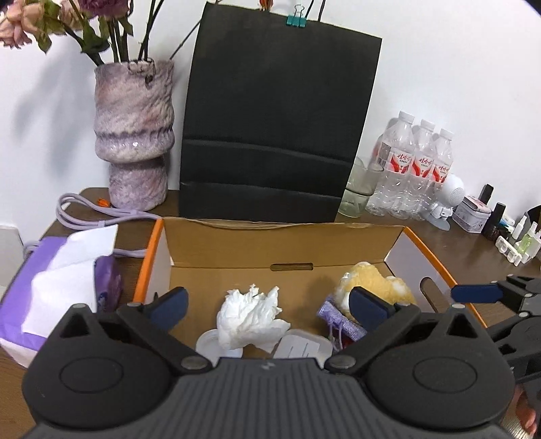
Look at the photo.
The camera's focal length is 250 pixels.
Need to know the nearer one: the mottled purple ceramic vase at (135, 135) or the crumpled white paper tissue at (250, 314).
the crumpled white paper tissue
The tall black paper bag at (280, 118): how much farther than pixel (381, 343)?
approximately 259 mm
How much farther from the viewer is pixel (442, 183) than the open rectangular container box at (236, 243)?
approximately 185 mm
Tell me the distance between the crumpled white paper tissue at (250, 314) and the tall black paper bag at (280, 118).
approximately 255 mm
